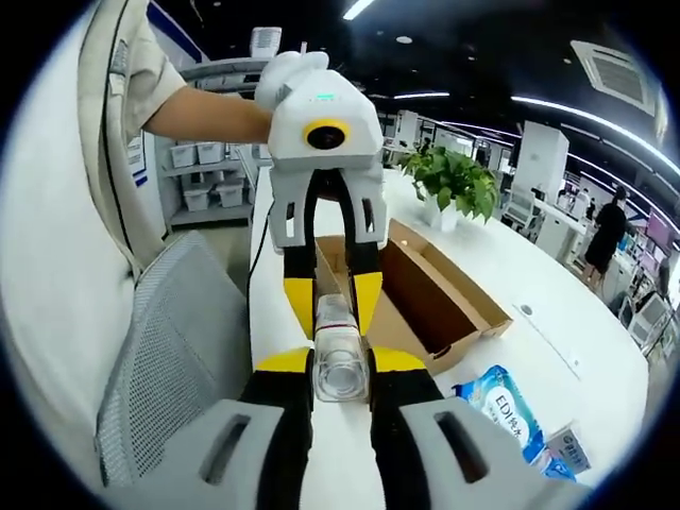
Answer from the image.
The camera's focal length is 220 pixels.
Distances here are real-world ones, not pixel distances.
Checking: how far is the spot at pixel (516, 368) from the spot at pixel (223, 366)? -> 48.1 centimeters
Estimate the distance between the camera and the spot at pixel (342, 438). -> 19.5 centimeters
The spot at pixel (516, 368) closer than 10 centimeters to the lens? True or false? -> False
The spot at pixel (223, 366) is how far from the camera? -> 24.7 centimeters
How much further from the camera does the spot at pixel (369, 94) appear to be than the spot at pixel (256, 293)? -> 462.1 centimeters
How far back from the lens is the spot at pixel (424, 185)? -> 70.9 centimeters
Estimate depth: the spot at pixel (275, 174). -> 15.8 centimeters
